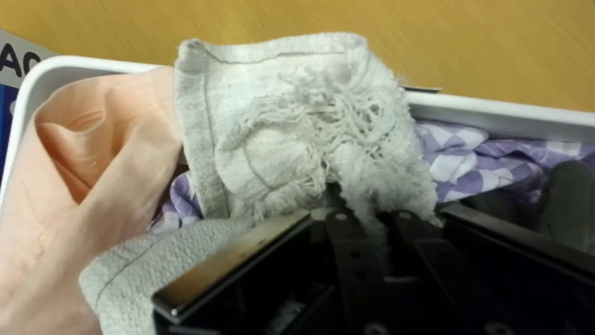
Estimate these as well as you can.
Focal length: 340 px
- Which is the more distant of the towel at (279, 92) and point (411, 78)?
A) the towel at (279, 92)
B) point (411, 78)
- B
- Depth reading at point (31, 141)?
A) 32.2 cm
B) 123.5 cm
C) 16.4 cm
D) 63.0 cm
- C
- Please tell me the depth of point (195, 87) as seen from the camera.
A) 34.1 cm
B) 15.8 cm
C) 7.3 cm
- B
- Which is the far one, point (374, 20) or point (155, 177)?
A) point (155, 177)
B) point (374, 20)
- B
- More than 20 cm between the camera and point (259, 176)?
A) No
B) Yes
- A
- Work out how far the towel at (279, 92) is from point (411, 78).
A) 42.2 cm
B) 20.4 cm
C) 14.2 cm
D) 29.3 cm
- B
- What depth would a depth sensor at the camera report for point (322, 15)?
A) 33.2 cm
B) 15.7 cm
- A
